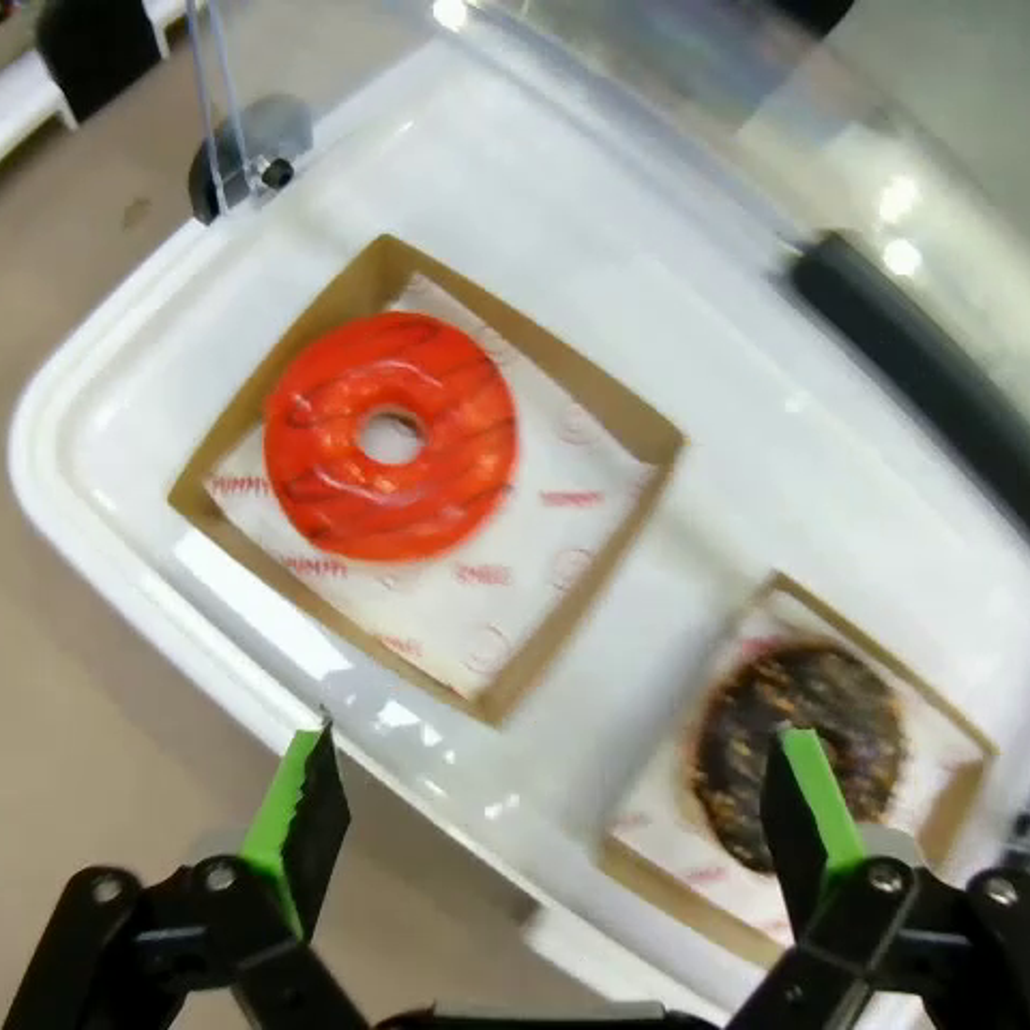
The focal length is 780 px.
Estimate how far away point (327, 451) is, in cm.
25.4
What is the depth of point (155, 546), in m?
0.259
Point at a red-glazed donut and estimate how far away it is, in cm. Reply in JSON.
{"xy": [395, 363], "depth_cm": 26.4}
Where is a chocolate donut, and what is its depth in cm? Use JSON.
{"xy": [805, 685], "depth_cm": 27.7}
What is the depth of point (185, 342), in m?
0.272
